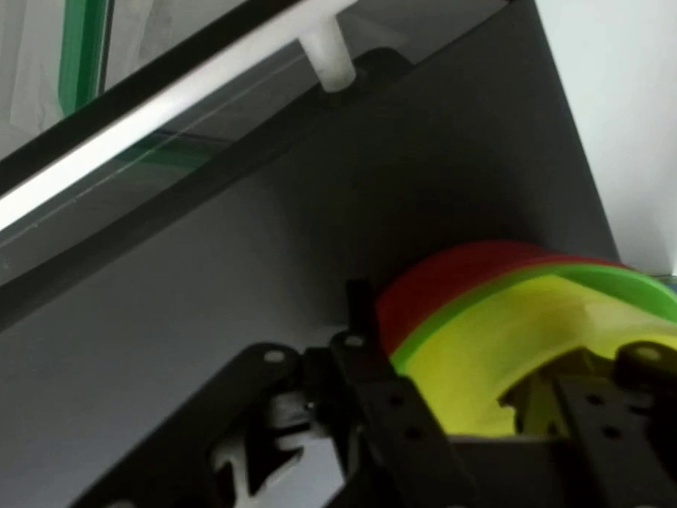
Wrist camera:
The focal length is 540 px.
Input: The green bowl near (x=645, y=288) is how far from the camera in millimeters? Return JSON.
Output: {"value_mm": 173}
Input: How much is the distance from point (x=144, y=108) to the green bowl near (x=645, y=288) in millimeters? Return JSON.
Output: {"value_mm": 162}
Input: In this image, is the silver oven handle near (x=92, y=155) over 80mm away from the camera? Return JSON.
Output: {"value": true}
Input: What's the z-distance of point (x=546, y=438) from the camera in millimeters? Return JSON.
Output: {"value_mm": 98}
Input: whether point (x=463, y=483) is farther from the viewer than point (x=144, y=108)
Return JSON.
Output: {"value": false}
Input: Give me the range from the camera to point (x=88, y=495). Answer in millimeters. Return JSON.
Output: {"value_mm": 81}
